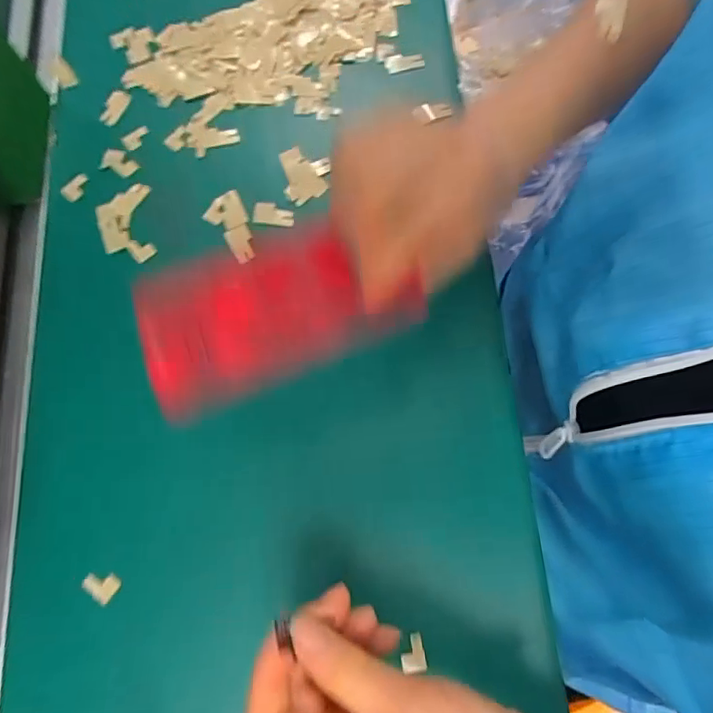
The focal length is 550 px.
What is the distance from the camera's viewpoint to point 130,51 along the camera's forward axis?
1.400 ft

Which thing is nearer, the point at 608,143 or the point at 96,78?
the point at 608,143

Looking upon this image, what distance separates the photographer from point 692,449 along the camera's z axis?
202mm

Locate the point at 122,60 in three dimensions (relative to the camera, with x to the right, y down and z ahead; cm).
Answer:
(-18.0, -22.8, 42.5)

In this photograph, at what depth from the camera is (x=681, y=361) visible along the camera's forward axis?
19.5 cm

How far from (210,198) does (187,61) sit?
0.12 m

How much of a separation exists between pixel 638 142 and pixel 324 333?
0.544 feet

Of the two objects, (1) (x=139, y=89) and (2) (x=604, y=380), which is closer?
(2) (x=604, y=380)

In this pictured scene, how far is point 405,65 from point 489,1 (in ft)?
1.38

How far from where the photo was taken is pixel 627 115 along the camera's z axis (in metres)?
0.26

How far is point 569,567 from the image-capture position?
30.9 centimetres

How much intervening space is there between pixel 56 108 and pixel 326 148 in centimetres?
20.2

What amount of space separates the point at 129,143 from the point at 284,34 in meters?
0.14

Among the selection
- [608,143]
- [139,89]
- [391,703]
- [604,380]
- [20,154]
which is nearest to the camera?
[391,703]

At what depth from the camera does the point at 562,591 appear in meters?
0.32

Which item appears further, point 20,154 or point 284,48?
point 284,48

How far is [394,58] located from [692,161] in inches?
10.58

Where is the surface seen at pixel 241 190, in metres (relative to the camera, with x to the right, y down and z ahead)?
(-0.081, -0.118, 0.388)

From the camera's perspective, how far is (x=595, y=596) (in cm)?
29.3

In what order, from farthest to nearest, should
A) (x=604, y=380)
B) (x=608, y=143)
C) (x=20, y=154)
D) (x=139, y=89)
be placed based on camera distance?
1. (x=139, y=89)
2. (x=20, y=154)
3. (x=608, y=143)
4. (x=604, y=380)

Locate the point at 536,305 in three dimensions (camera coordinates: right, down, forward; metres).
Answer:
(0.104, -0.030, 0.315)

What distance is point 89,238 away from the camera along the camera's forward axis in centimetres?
38.1

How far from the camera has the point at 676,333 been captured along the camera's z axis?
0.20 m
